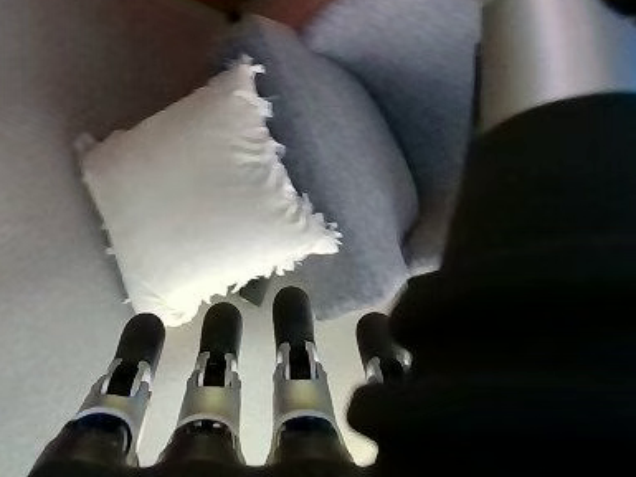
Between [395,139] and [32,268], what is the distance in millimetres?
948

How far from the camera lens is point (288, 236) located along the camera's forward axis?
0.821 m

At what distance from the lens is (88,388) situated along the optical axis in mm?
748

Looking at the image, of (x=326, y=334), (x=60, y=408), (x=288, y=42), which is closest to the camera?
(x=60, y=408)

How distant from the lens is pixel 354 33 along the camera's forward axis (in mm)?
1101

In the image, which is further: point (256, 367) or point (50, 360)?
point (256, 367)

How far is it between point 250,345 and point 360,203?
417 millimetres

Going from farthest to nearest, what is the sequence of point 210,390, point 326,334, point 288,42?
point 326,334 > point 288,42 > point 210,390

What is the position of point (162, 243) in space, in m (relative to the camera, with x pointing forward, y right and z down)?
(0.809, -0.259, 0.010)

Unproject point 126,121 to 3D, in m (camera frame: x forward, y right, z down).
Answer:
(1.017, -0.413, -0.251)

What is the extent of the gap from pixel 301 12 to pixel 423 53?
0.550 metres

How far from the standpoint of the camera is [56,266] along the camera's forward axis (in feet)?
2.509

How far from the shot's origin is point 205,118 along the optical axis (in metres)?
0.804

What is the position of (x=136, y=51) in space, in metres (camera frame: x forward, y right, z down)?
(1.126, -0.436, -0.448)

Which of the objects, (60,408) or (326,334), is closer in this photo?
(60,408)

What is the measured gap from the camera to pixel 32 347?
693 mm

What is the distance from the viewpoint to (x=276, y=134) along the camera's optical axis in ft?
2.968

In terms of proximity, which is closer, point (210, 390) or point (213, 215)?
point (210, 390)

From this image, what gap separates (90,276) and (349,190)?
480mm

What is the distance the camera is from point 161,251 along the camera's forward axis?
81.2 centimetres

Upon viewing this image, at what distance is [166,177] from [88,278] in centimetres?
21.4

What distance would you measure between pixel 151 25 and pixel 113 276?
28.64 inches

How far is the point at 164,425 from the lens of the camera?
865 mm
